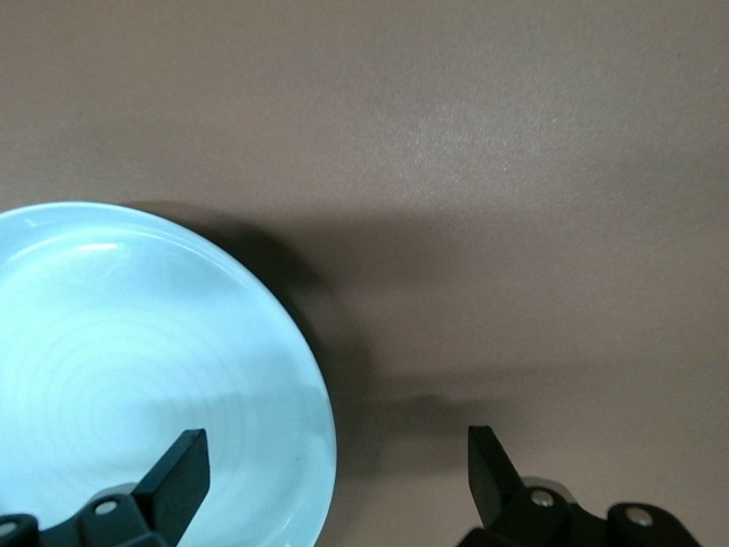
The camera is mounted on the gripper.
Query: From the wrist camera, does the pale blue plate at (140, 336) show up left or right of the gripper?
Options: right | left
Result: left
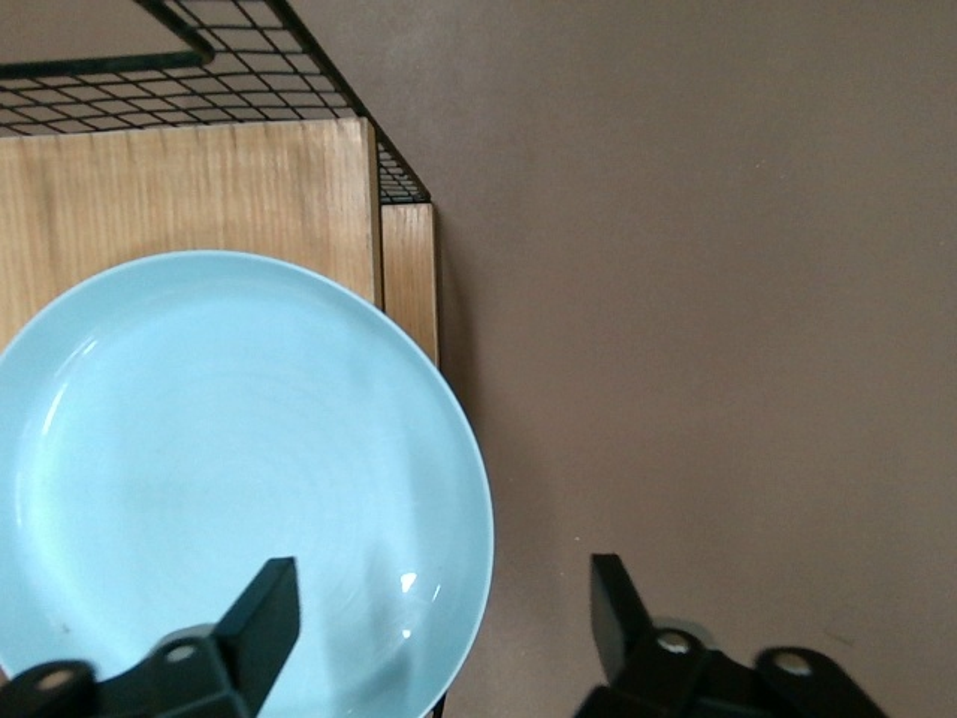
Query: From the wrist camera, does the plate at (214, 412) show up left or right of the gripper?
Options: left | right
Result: left
